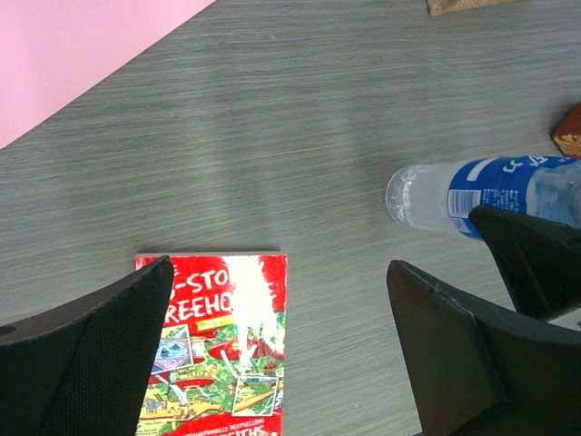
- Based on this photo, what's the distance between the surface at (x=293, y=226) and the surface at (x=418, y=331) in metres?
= 0.231
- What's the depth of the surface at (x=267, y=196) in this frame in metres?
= 0.332
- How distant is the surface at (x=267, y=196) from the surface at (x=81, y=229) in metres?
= 0.159
